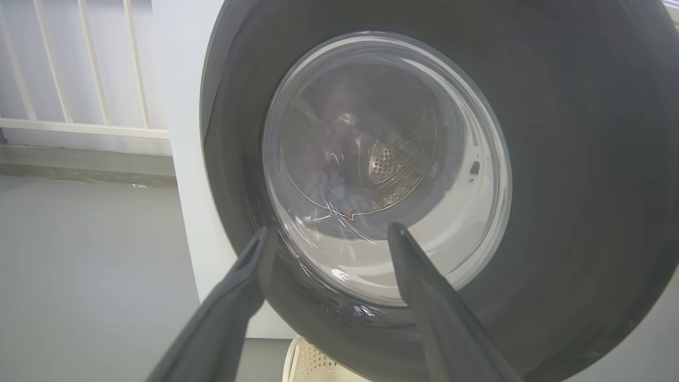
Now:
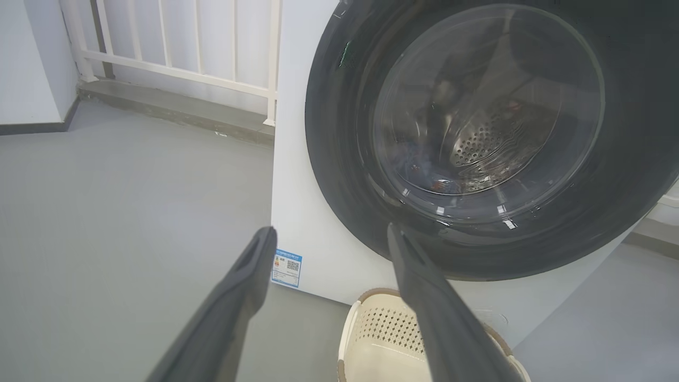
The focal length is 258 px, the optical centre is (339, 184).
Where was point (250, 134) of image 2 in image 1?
[171, 181]
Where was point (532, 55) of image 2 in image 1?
[411, 81]
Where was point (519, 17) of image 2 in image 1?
[391, 51]
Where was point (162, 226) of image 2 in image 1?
[79, 306]
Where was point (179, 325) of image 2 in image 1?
out of view
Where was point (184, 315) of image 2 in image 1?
out of view
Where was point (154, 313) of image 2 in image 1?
out of view
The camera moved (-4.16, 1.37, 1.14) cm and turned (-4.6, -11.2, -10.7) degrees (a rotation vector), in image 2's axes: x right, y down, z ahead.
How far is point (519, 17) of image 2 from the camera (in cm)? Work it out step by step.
Same point in image 1: (391, 51)
Lens distortion: too large to triangulate
Estimated depth ≈ 28.0 cm
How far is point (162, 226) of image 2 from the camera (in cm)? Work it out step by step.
Same point in image 1: (79, 306)
Lens distortion: too large to triangulate
Estimated depth ≈ 62.3 cm
